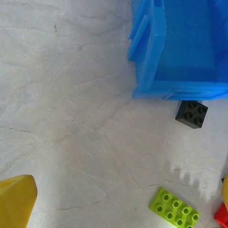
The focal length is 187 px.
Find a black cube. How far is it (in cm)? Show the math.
Pixel: (192, 114)
Edges: (179, 108), (204, 118)
Size in the image = √((204 - 179)² + (118 - 108)²) = 27 px
Physical size ≈ 3.6 cm
Depth = focal length · physical size / size in the image = 187 · 3.6 / 27 = 24.9 cm
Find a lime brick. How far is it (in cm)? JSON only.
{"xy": [174, 214], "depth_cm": 23.6}
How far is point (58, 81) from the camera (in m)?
0.24
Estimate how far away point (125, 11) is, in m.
0.27
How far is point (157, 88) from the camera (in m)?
0.21
